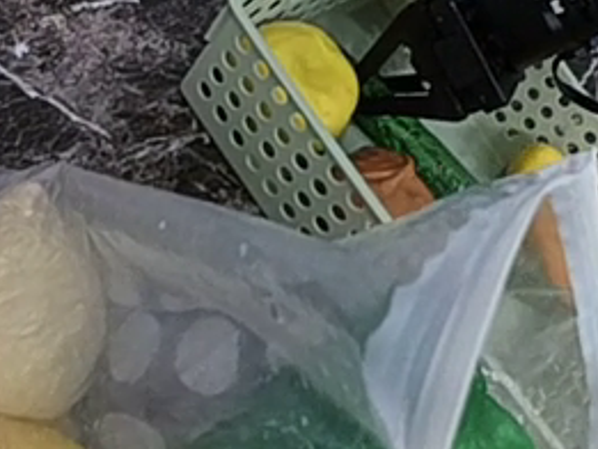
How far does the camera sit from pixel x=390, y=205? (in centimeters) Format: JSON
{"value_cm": 39.3}
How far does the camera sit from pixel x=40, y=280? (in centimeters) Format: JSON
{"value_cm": 25.2}
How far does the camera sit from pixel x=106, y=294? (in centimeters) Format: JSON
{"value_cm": 25.9}
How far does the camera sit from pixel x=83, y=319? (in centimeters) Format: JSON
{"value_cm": 25.3}
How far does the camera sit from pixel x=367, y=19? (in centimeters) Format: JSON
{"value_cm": 49.9}
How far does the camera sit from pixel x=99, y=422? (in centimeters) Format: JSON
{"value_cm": 24.7}
